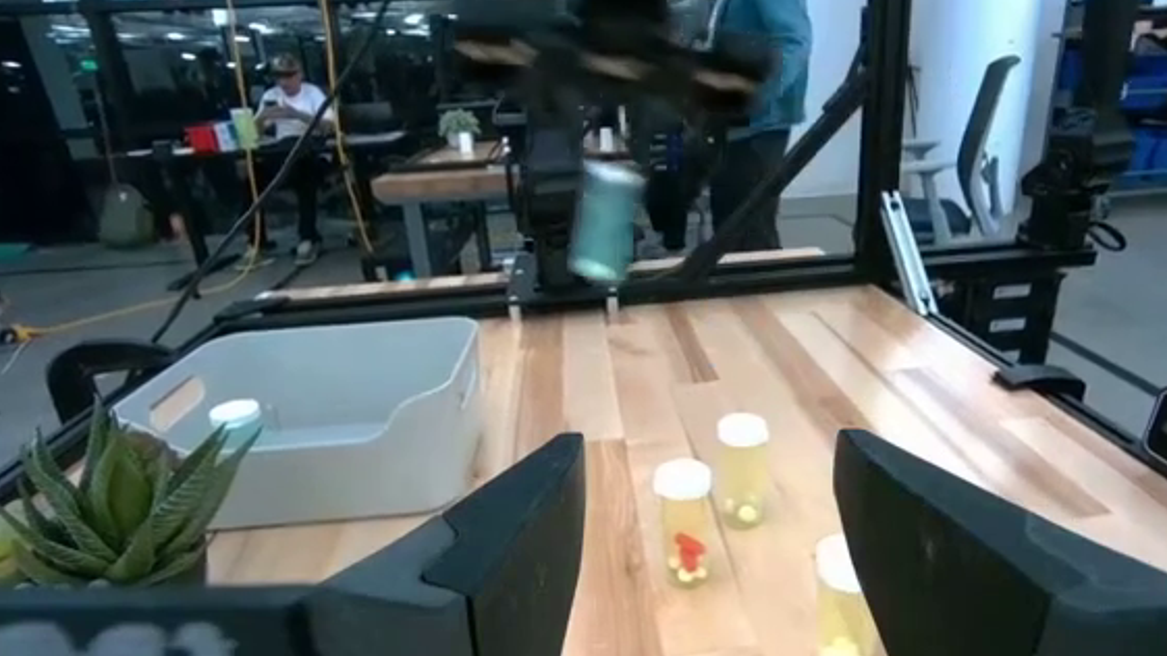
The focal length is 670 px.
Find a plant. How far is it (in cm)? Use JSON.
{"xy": [113, 528], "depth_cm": 27.7}
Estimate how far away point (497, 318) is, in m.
0.725
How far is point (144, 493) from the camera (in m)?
0.285
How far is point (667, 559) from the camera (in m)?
0.353
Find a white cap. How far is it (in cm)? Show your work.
Pixel: (684, 474)
Endpoints: (655, 479), (711, 479)
Size in pixels = 711 - 655 = 56 px
Real size ≈ 2.8 cm
Distance from the camera = focal length * real size / size in pixels = 670 * 2.8 / 56 = 33.5 cm
